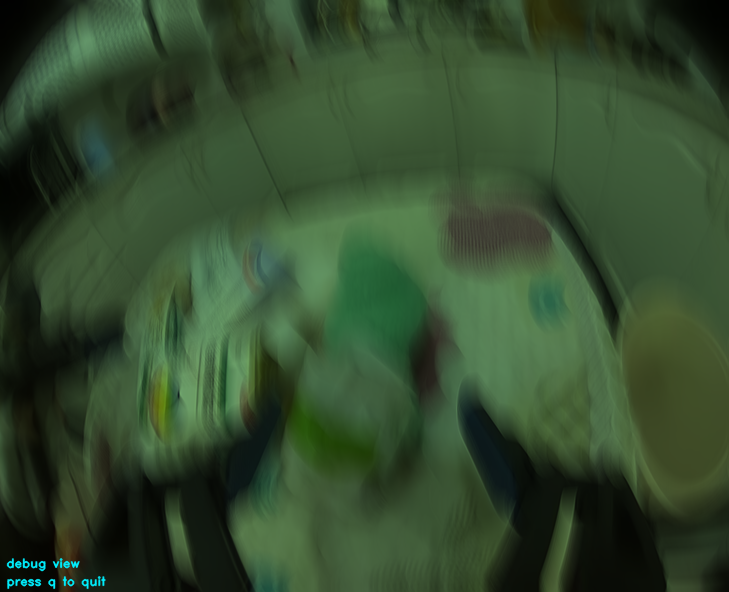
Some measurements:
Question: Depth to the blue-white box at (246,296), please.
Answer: 195 mm.

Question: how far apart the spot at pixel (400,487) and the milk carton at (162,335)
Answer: 234 mm.

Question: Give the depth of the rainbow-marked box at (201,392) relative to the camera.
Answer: 138 mm.

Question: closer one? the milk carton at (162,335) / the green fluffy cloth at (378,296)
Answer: The green fluffy cloth.

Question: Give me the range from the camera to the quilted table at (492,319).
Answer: 187 mm.

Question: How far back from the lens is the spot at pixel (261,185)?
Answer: 1180 mm.

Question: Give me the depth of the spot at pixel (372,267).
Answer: 167 mm.

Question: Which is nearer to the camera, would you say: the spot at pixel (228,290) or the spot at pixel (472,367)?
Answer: The spot at pixel (472,367).

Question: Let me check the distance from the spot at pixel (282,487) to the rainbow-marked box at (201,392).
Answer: 77 mm.

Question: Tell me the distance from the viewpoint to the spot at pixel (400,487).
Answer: 138 mm.

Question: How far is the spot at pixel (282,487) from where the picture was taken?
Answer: 151 mm.

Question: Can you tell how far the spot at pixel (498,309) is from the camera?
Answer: 190 mm.

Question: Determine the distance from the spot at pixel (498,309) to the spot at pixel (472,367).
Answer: 52 mm.

